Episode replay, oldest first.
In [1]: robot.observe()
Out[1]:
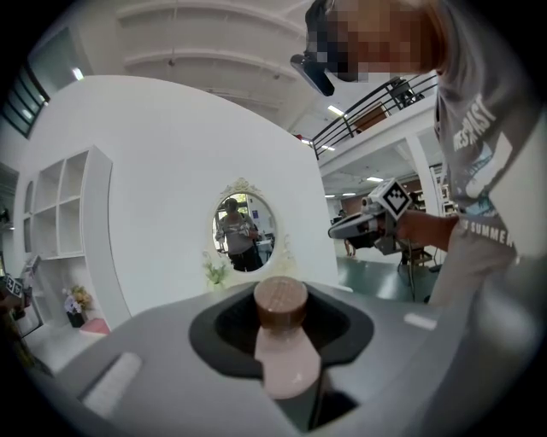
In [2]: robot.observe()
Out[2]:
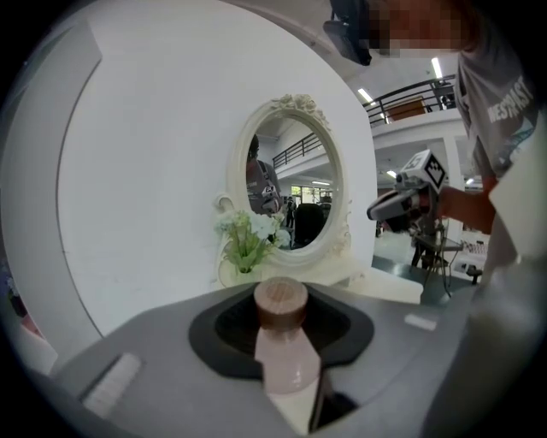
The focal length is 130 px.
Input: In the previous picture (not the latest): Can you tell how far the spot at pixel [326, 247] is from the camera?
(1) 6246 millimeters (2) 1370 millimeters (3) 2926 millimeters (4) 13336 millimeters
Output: (2)
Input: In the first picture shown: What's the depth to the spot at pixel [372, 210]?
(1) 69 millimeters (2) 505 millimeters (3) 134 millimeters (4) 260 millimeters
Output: (4)
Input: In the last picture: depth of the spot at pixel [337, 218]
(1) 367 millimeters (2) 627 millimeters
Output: (2)
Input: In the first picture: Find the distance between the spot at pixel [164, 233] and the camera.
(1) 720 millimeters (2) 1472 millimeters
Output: (1)
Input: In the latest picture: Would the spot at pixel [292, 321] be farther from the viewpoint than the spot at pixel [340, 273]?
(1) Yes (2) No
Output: (2)
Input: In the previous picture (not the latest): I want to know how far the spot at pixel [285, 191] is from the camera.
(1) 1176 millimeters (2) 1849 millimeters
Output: (1)
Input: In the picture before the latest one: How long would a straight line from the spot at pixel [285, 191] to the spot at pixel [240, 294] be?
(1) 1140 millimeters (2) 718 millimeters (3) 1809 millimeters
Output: (1)
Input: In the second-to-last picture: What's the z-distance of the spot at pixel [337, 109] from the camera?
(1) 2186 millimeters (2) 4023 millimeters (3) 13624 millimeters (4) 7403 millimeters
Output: (2)
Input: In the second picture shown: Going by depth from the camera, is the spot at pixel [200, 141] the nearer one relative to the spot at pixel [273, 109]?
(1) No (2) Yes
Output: (2)
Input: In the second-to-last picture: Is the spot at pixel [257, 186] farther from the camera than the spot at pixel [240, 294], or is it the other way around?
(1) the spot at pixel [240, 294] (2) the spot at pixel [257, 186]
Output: (2)
